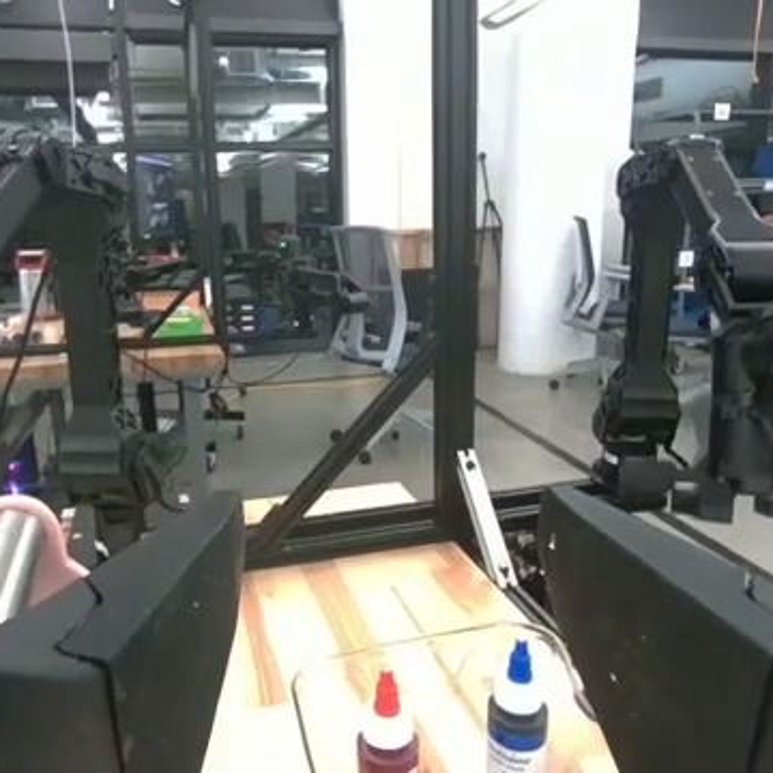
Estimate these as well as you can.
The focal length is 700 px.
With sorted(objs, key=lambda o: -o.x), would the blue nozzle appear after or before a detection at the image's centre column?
before

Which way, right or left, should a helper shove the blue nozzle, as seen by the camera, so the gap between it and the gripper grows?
right

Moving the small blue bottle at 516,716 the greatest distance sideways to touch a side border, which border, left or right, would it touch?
left

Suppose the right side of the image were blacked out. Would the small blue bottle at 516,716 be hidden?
yes

